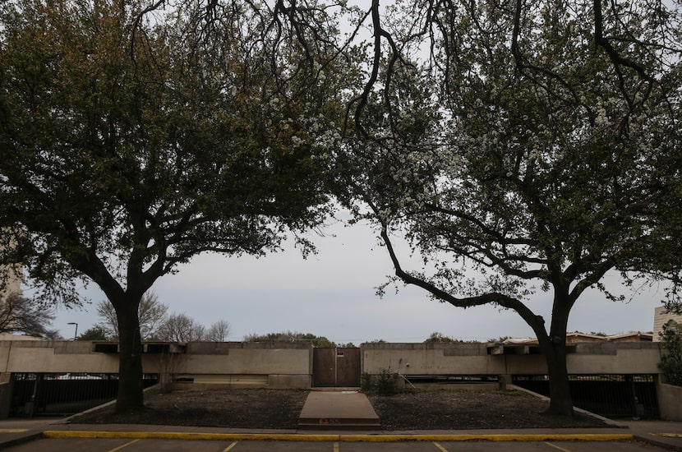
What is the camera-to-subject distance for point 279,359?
20.2m

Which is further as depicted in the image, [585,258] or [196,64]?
[585,258]

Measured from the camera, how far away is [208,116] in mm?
12445

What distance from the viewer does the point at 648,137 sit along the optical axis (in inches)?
458

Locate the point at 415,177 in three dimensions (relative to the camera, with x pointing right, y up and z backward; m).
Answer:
(1.57, 1.03, -10.73)

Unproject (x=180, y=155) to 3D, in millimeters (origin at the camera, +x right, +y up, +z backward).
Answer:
(-4122, 1803, -13070)

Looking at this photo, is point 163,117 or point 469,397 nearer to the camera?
point 163,117

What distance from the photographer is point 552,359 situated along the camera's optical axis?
576 inches

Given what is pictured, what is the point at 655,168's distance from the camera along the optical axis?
12.0 m

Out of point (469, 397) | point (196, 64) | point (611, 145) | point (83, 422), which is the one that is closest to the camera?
point (196, 64)

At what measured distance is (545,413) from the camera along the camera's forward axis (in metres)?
14.2

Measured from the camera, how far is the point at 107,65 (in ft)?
37.5

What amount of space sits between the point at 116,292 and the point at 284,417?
586 centimetres

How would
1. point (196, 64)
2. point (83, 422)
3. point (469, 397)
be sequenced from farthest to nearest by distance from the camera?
point (469, 397) → point (83, 422) → point (196, 64)

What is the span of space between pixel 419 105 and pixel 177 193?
6.39 meters

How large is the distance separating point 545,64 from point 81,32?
454 inches

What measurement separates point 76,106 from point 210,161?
10.6 ft

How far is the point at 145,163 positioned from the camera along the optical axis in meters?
12.6

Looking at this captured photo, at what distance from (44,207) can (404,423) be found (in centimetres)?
1042

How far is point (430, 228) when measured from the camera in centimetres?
1406

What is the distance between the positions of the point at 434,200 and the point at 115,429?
30.6 feet

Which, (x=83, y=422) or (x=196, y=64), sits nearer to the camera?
(x=196, y=64)

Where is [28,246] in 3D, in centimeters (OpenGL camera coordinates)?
(-785, -51, -1280)
